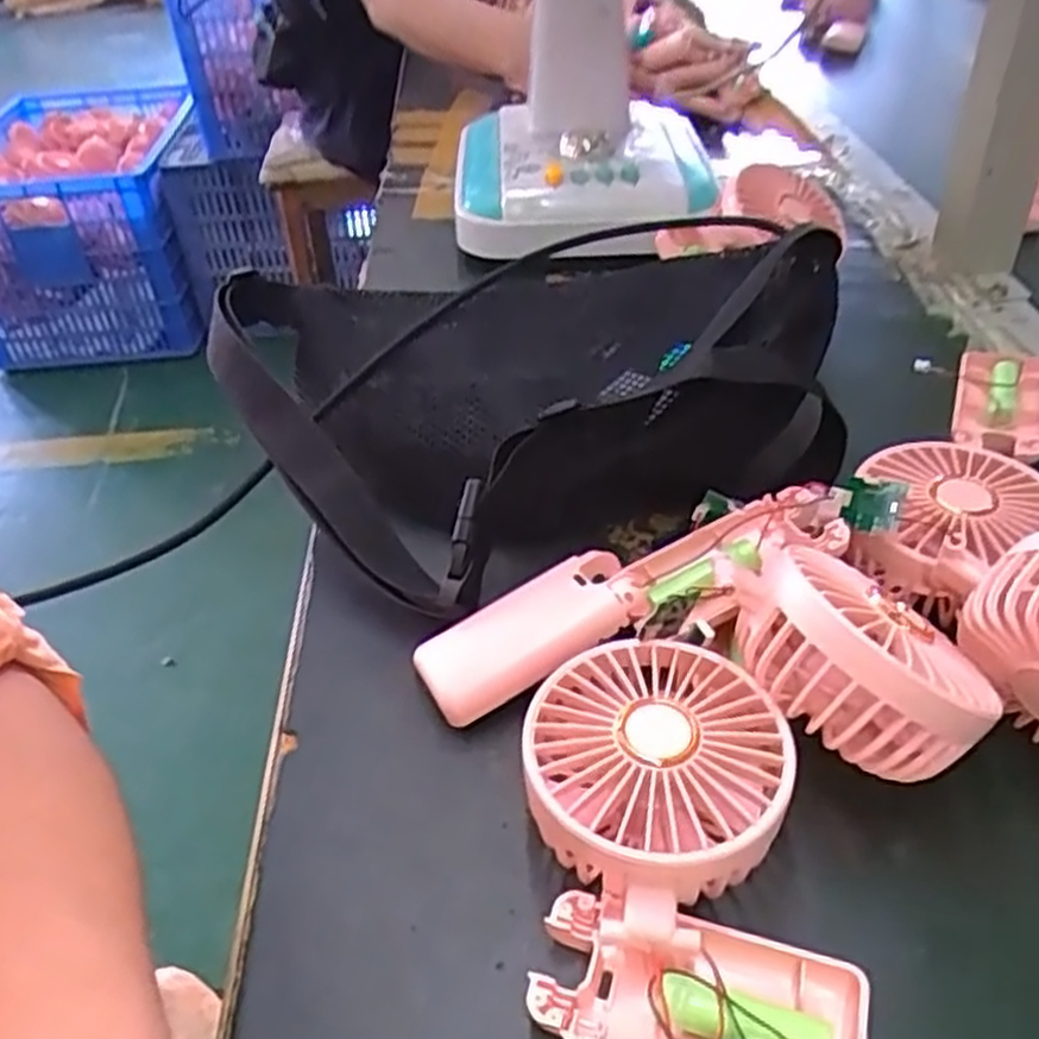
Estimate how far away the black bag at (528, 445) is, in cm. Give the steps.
Edges: (209, 362), (839, 310)
Real size: about 32.8 cm
Size in the image = sqrt((839 - 209)^2 + (362 - 310)^2) = 632 px
Focal length: about 910 px
Depth = focal length * real size / size in the image = 910 * 32.8 / 632 = 47.2 cm
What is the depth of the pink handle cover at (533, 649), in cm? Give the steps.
Edges: (423, 682), (621, 566)
Real size: about 9.2 cm
Size in the image = sqrt((621 - 423)^2 + (682 - 566)^2) = 229 px
Depth = focal length * real size / size in the image = 910 * 9.2 / 229 = 36.6 cm
